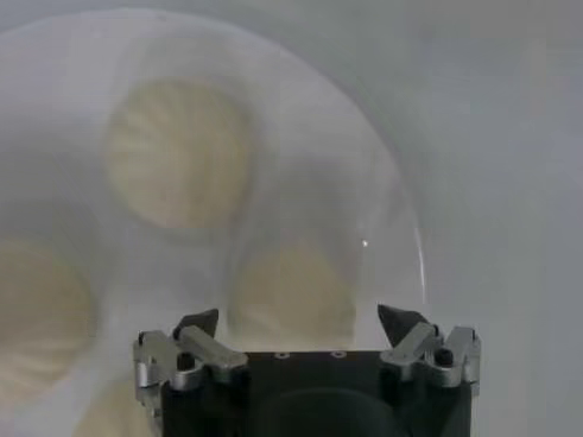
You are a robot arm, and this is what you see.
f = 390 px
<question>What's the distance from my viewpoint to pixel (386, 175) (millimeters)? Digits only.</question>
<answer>268</answer>
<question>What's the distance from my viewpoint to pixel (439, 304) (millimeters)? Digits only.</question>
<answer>288</answer>
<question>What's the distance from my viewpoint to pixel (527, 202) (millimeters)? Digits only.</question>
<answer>314</answer>
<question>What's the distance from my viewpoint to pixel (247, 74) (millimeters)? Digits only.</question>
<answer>242</answer>
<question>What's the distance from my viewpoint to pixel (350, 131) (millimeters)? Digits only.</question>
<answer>259</answer>
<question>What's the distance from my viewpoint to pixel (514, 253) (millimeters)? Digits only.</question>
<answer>310</answer>
